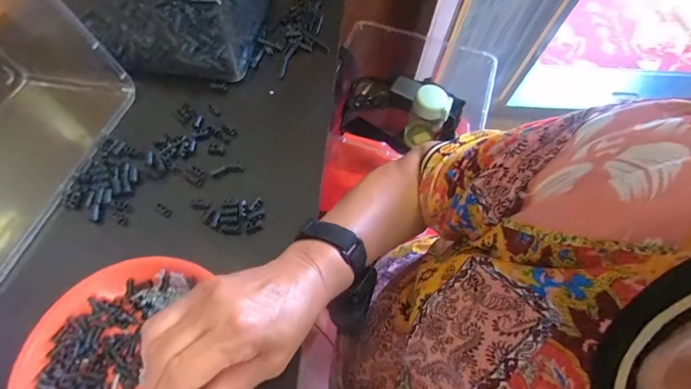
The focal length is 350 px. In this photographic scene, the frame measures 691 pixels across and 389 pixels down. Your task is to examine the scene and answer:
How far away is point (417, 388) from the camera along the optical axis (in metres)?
0.274

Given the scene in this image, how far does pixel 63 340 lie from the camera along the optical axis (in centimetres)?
31.6

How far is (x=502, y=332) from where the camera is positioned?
0.233 m

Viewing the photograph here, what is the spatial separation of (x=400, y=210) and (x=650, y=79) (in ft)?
5.445

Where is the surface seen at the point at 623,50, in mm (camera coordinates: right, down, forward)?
(1216, -630, 1512)

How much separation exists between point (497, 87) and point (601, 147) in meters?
1.052

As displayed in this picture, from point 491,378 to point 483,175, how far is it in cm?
14.7

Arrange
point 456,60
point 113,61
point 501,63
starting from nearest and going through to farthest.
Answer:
point 113,61 < point 456,60 < point 501,63

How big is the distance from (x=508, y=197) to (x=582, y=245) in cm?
6.0

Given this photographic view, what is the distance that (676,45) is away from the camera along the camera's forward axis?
151.2cm

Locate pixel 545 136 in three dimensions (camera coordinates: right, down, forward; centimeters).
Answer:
(14.1, -4.1, 24.4)

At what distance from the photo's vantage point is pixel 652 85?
141.2 cm

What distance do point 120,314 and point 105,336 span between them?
2.3 cm

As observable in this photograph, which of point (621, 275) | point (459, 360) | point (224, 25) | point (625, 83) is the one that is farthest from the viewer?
point (625, 83)

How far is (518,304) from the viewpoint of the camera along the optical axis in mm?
232

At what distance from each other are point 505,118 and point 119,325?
4.463ft

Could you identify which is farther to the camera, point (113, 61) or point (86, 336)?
point (113, 61)

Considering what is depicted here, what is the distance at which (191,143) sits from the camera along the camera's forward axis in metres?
0.422

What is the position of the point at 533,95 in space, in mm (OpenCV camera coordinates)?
(844, -447, 1554)

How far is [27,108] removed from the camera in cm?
67.2

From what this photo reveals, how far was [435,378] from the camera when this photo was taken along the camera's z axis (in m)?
0.259

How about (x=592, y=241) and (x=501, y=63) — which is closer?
(x=592, y=241)

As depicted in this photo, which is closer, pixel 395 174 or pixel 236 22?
pixel 395 174
